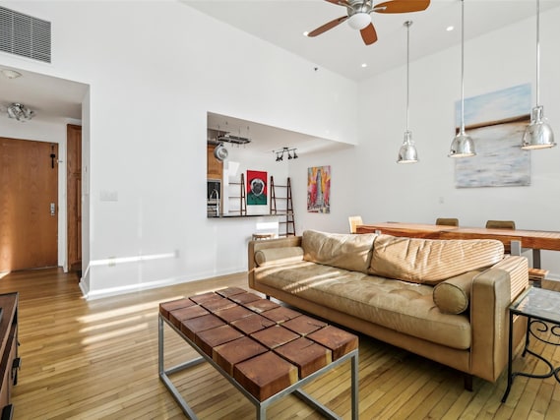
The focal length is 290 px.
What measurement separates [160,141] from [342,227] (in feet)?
14.9

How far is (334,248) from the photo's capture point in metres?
2.93

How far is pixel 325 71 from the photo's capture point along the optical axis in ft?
19.0

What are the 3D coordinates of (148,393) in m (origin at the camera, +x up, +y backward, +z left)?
(-1.07, -1.71, 0.76)

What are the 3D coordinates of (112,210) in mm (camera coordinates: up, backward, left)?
(0, -3524, 1980)

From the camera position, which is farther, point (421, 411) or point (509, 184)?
point (509, 184)

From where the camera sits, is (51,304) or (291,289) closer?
(291,289)

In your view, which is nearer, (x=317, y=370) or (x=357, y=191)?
(x=317, y=370)

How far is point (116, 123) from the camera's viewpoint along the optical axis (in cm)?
351

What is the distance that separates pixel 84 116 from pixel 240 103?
207cm

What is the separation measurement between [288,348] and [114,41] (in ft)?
12.9

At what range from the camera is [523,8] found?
3913 millimetres

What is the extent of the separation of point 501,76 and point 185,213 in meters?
5.21

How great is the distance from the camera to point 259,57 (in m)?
4.79

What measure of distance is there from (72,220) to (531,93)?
7257mm

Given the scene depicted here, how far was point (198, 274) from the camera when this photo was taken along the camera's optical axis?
4.23m

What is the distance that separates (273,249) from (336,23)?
8.17 feet

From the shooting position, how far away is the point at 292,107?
5.24 metres

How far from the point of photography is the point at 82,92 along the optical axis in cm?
364

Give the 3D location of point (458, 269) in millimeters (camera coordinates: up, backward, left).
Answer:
(-434, -2080, -1311)

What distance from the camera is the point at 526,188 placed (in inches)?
163

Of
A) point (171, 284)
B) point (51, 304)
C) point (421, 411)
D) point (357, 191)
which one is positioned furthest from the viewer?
point (357, 191)

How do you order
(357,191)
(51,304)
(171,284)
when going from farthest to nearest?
(357,191), (171,284), (51,304)
